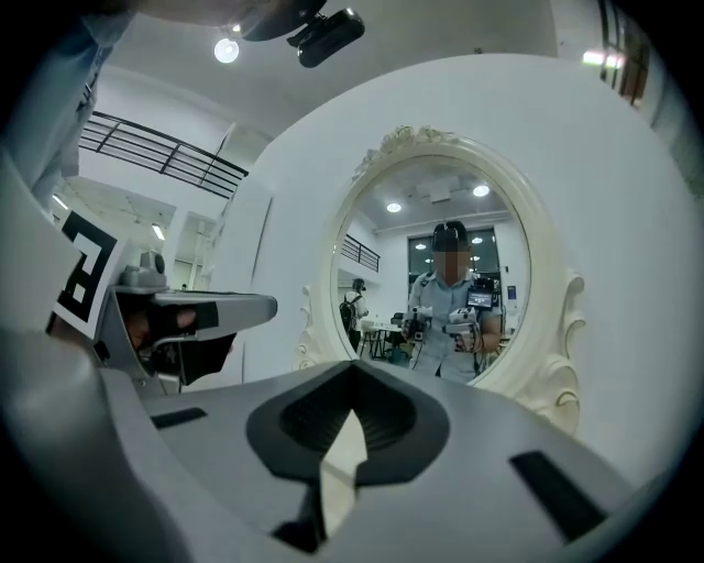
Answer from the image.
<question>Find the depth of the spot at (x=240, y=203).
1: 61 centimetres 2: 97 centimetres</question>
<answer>2</answer>
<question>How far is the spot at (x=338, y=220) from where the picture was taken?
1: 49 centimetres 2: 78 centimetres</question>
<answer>1</answer>
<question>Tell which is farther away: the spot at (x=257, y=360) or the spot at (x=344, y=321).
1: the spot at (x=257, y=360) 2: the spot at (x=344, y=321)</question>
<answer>1</answer>
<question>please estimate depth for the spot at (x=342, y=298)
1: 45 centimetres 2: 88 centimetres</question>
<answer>1</answer>
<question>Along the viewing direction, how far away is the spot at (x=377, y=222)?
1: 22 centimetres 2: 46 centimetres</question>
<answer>2</answer>
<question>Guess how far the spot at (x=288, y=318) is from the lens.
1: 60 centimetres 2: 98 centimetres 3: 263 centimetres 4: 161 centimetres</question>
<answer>1</answer>
